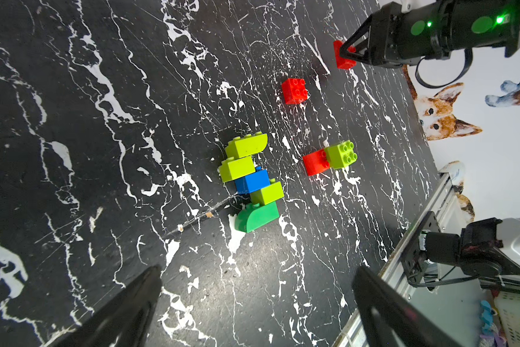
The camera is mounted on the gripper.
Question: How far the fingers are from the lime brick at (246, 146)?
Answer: ~6.0 inches

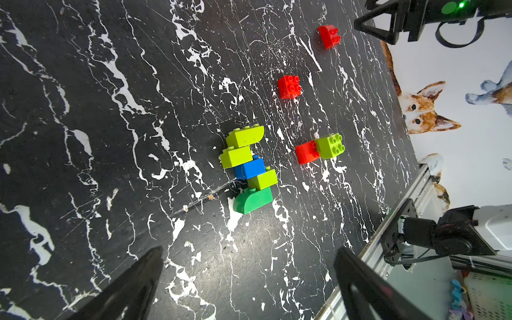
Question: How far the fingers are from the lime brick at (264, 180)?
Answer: ~5.7 inches

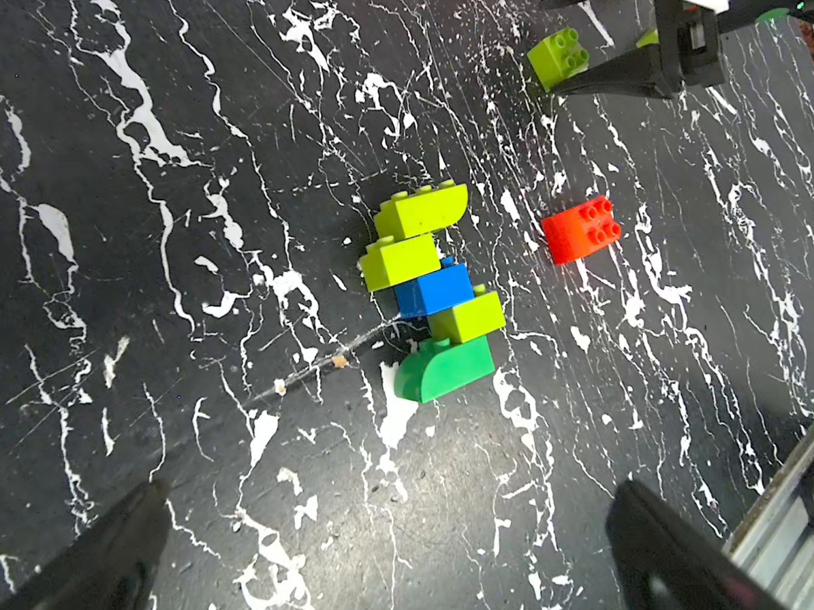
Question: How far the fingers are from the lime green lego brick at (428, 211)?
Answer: ~6.4 inches

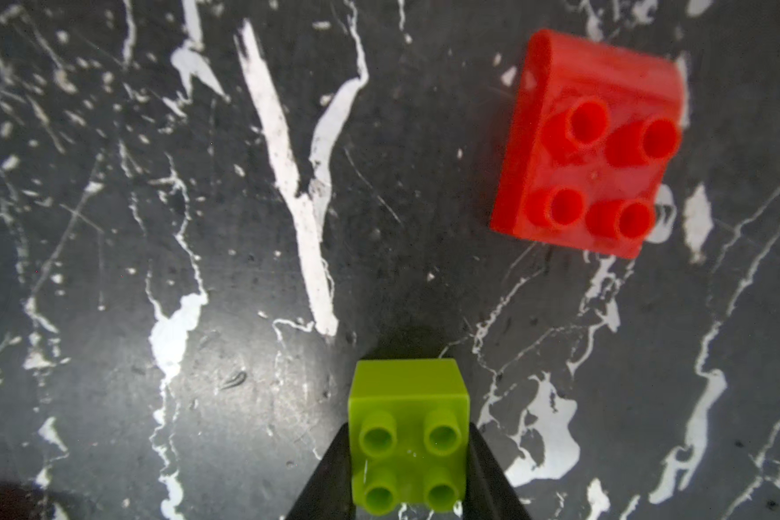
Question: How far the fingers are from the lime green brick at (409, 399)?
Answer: ~1.0 inches

